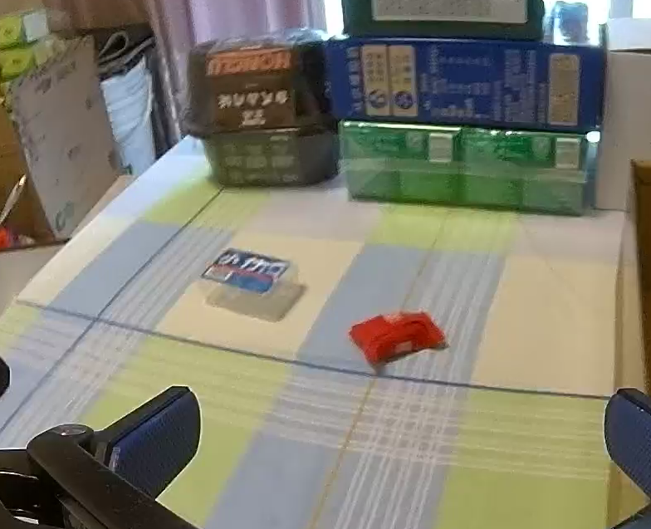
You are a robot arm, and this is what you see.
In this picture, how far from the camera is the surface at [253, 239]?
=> roughly 657 mm
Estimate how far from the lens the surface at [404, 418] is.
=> roughly 436 mm
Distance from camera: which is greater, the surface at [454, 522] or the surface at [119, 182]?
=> the surface at [119, 182]
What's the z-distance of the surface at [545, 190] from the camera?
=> roughly 598 mm
